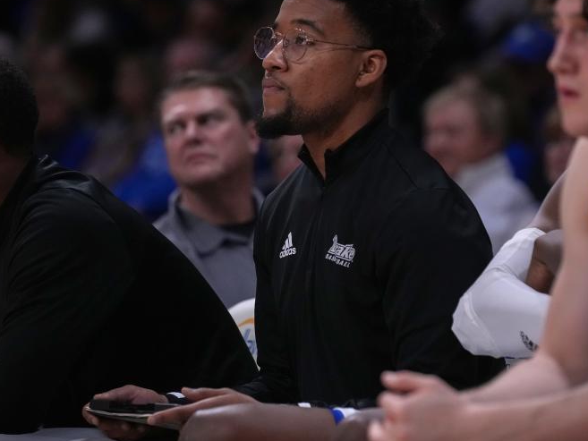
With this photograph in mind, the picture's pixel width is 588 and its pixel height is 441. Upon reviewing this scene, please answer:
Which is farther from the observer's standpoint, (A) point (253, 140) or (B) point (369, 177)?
(A) point (253, 140)

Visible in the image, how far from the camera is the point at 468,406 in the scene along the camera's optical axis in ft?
13.0

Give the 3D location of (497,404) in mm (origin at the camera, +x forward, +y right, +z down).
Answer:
(3987, 300, 272)

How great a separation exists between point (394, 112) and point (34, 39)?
425 cm

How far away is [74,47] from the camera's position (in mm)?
15711

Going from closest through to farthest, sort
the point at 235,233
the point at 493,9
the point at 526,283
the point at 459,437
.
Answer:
the point at 459,437
the point at 526,283
the point at 235,233
the point at 493,9

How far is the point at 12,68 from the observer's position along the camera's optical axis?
7208 millimetres

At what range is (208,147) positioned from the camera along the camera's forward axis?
949cm

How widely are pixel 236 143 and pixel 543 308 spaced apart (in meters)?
4.25

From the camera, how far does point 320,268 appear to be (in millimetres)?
6234

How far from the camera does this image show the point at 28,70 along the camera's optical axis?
15830 mm

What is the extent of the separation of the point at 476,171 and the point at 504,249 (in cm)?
526

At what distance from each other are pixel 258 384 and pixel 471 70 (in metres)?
6.01

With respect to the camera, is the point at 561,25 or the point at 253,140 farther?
the point at 253,140

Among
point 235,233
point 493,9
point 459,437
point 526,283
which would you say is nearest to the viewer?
point 459,437

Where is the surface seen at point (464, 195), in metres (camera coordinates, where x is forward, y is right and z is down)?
(6.25, 0.40, -0.06)

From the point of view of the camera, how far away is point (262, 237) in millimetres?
6833

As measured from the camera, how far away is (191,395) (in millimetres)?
5790

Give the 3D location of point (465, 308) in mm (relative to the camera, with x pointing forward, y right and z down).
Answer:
(5529, 352, 180)

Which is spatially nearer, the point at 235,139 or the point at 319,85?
the point at 319,85

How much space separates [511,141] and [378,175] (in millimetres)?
5615

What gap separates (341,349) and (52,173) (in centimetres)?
119

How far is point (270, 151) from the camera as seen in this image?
11.4 meters
